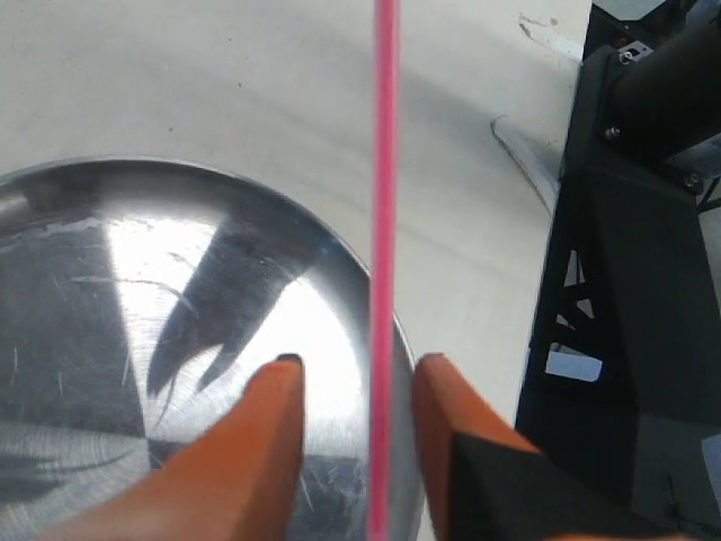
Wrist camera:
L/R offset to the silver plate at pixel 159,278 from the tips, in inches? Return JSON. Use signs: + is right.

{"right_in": -3.8}

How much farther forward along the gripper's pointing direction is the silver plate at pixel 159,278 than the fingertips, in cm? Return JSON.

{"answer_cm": 14.4}

